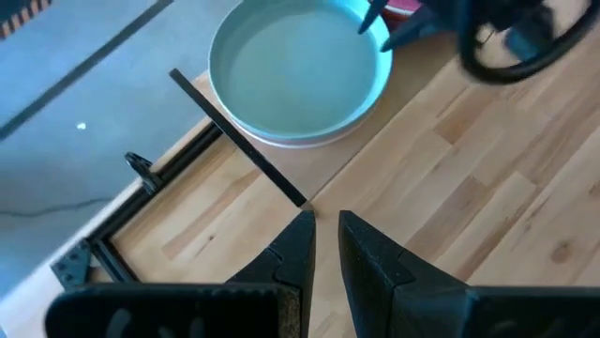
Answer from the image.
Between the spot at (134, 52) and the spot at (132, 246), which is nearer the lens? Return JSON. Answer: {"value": "spot at (132, 246)"}
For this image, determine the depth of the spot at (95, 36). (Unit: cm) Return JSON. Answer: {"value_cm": 164.7}
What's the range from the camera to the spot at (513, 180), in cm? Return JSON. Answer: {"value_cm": 43.7}
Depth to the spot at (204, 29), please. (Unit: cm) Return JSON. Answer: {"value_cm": 159.7}
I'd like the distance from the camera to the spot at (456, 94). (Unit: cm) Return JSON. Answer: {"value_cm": 48.2}
